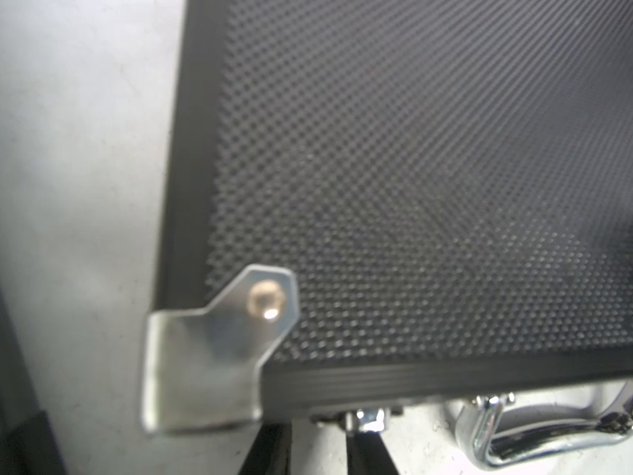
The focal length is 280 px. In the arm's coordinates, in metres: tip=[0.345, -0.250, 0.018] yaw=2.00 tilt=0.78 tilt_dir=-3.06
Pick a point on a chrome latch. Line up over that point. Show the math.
Chrome latch: at (369, 419)
Where the gripper would land: (301, 405)
Gap right in the picture ~ 0.009 m
Gap up in the picture ~ 0.003 m
Picture right, in the arm's axes = (cos(yaw), sin(yaw)) = (cos(2.00), sin(2.00)) = (-0.416, 0.909)
Picture up, in the arm's axes = (-sin(yaw), cos(yaw)) = (-0.909, -0.416)
Move = gap right * picture right + gap up * picture up = 0.009 * (-0.416, 0.909) + 0.003 * (-0.909, -0.416) = (-0.006, 0.007) m
New position = tip + move = (0.345, -0.250) + (-0.006, 0.007) = (0.339, -0.243) m
Length of the move = sqrt((-0.006)**2 + 0.007**2) = 0.009 m
Lined up before the move (within 0.02 m)? 0.009 < 0.02, so yes
